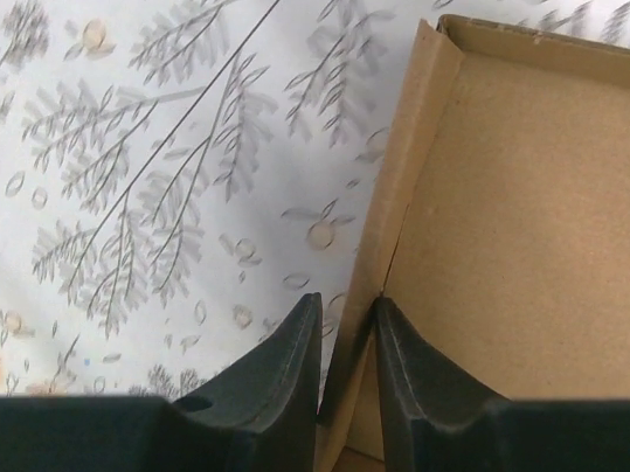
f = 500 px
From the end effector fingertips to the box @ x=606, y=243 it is 72mm.
